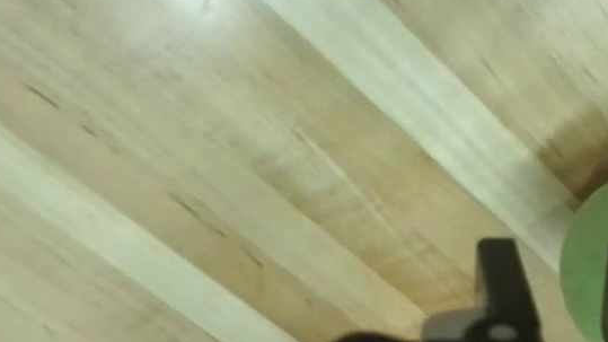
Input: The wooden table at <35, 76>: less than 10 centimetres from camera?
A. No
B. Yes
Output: A
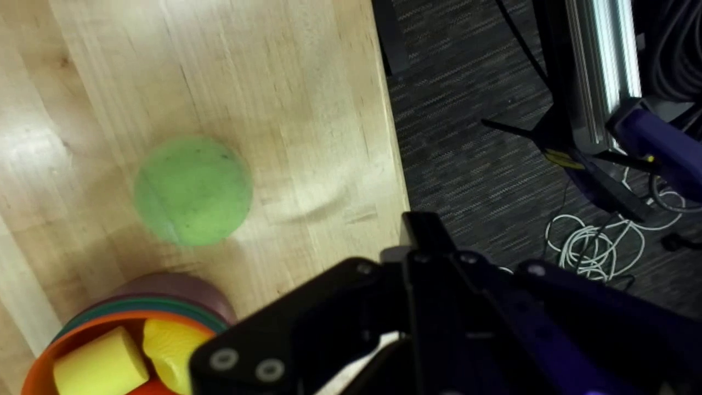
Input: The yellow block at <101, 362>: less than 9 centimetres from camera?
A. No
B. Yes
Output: A
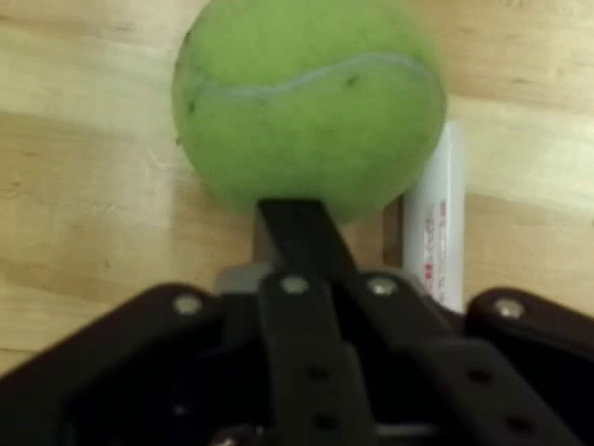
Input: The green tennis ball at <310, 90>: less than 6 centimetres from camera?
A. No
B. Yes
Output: A
